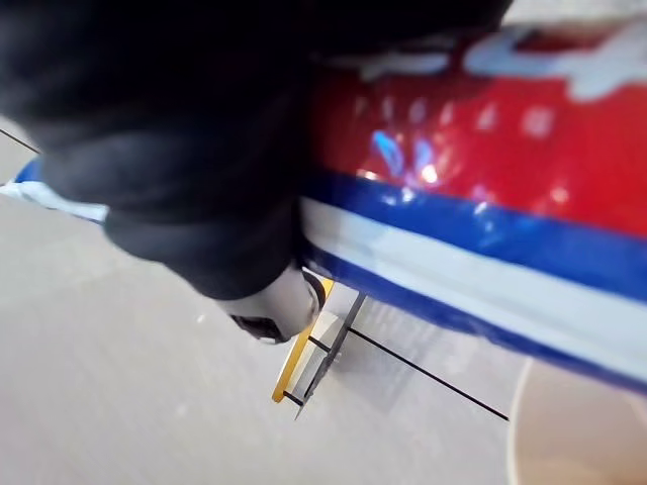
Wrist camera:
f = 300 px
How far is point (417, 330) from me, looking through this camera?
~45.3 centimetres.

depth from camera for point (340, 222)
~7.1 centimetres.

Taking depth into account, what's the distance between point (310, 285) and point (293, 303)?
~0.8 centimetres.

